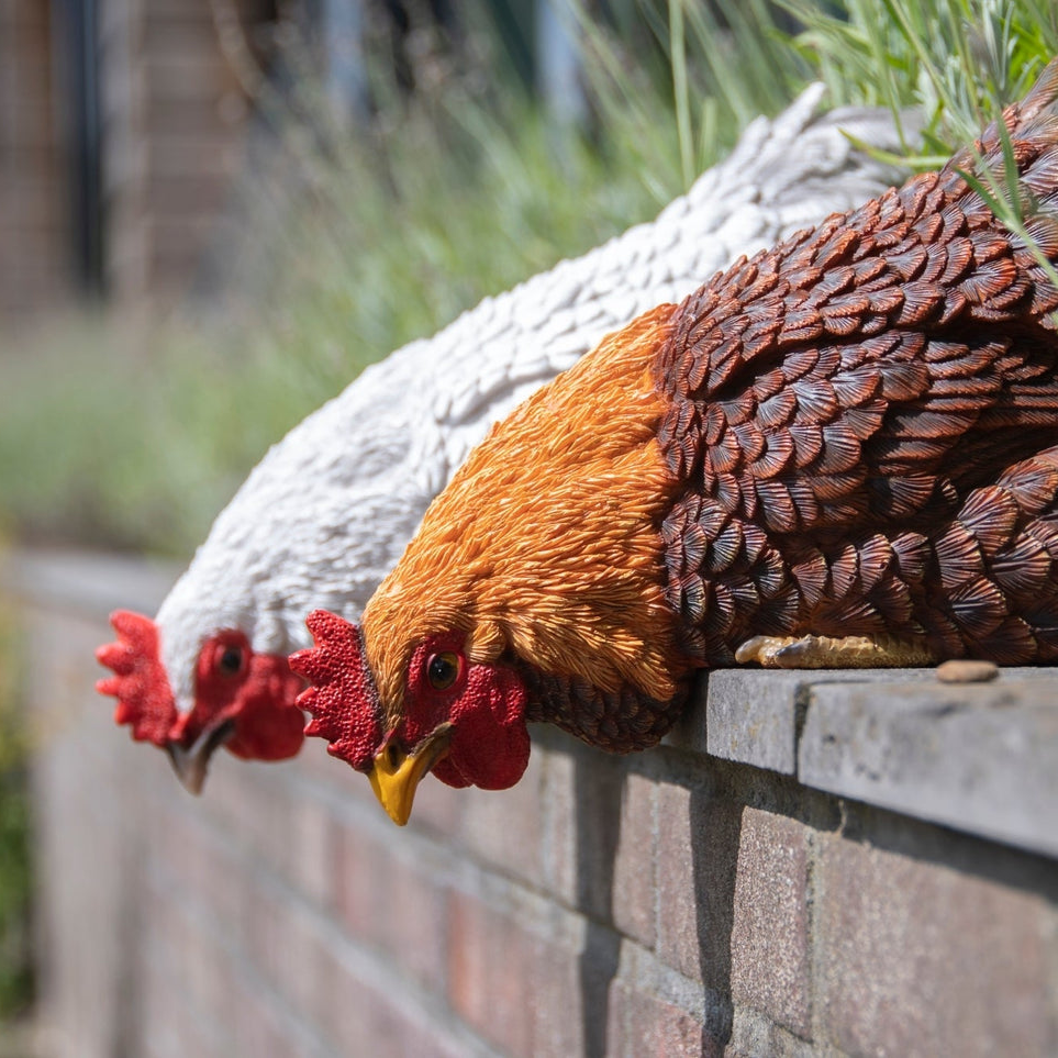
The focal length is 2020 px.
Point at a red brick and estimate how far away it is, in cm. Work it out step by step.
Location: (925, 957)
Edge pixels: (817, 900), (1049, 1021)
Size in pixels = √((1049 - 817)² + (1021 - 900)²) = 262 px
True size ≈ 6.8 cm
Depth = focal length · true size / size in pixels = 2020 · 6.8 / 262 = 52.4 cm
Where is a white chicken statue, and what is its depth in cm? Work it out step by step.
Location: (429, 434)
Edge pixels: (118, 713), (879, 110)
Size in pixels = √((879 - 118)² + (713 - 110)²) = 971 px
True size ≈ 34.4 cm
Depth = focal length · true size / size in pixels = 2020 · 34.4 / 971 = 71.6 cm
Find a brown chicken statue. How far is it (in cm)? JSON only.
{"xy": [798, 490], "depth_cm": 57.0}
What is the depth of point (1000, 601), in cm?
56.9
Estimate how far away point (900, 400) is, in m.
0.56
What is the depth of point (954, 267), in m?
0.56
